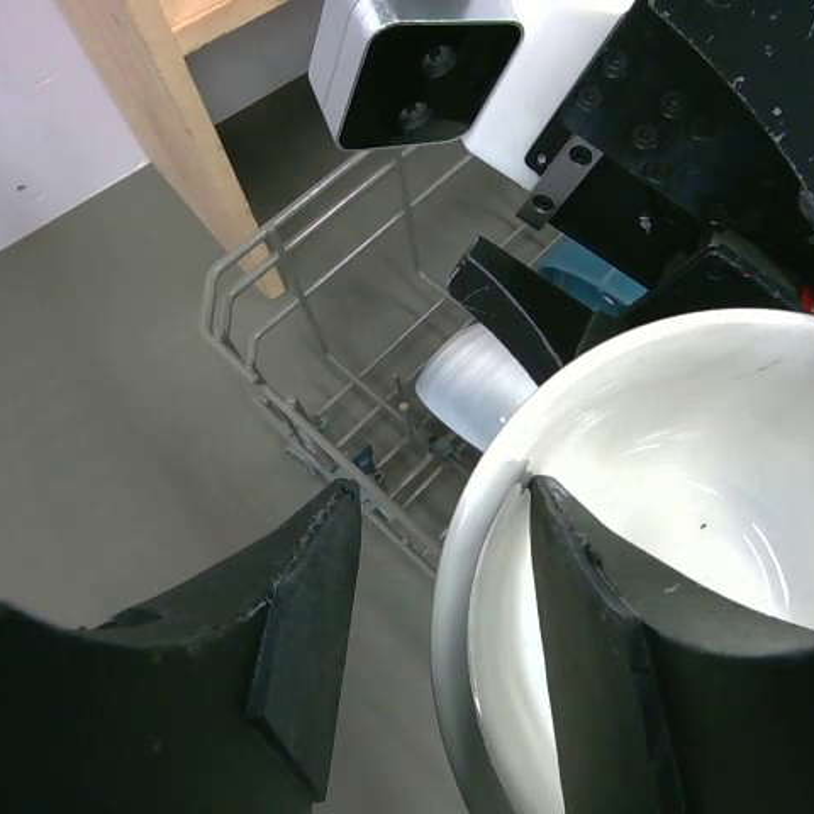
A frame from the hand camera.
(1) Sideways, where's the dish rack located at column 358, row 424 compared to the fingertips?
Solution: 56 mm to the left.
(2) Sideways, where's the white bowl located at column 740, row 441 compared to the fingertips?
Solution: 68 mm to the right.
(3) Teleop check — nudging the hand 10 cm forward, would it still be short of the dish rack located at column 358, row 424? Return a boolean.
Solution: True
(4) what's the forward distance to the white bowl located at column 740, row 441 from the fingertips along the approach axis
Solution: ~10 mm.
